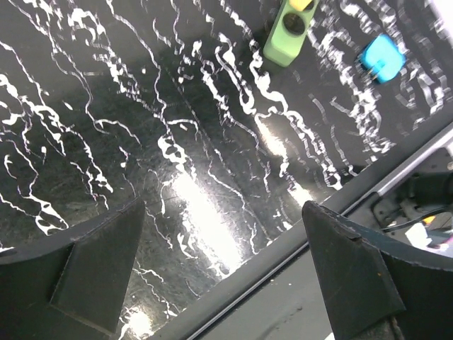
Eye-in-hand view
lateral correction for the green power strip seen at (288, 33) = right
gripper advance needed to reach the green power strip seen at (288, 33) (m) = 0.322
